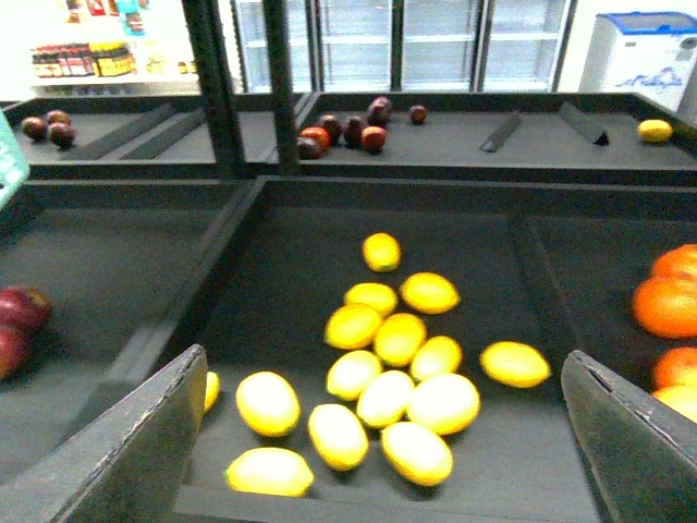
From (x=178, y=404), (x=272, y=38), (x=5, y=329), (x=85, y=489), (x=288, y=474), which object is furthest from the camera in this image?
(x=272, y=38)

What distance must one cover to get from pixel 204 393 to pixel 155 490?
0.023m

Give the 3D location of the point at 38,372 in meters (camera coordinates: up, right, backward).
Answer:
(-0.151, -0.443, -0.614)

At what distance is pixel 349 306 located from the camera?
2.146 feet

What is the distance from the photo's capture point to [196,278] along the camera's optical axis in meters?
0.675

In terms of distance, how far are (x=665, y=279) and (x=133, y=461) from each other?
2.453ft

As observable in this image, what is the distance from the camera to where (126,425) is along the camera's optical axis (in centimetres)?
7.2

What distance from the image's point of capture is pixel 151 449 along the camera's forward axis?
76mm

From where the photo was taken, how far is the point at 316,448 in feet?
1.571

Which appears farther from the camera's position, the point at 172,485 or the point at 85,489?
the point at 172,485

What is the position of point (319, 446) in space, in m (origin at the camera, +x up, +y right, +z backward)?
(-0.194, -0.032, -0.468)

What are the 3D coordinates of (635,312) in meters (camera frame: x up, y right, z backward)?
(-0.068, 0.429, -0.642)

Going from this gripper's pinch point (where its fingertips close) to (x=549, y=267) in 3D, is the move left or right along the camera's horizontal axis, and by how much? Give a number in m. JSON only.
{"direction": "right", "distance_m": 0.313}

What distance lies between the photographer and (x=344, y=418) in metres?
0.480

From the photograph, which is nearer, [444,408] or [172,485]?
[172,485]

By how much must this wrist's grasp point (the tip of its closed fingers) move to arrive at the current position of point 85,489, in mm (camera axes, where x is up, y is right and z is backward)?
(-9, -45, 40)

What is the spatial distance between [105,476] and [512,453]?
49.9 cm

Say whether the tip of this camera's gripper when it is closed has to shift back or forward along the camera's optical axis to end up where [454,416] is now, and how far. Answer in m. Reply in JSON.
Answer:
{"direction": "forward", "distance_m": 0.383}

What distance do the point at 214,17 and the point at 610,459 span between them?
917 millimetres

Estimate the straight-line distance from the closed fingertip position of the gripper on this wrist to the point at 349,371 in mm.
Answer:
459

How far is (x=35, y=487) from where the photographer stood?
6.0 centimetres

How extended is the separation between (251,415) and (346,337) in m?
0.173

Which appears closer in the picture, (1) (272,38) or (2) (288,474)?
(2) (288,474)

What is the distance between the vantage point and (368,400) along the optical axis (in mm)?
511

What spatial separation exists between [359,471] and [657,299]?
1.576 ft

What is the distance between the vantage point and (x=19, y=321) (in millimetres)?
646

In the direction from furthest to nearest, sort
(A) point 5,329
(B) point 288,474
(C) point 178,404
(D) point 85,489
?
(A) point 5,329, (B) point 288,474, (C) point 178,404, (D) point 85,489
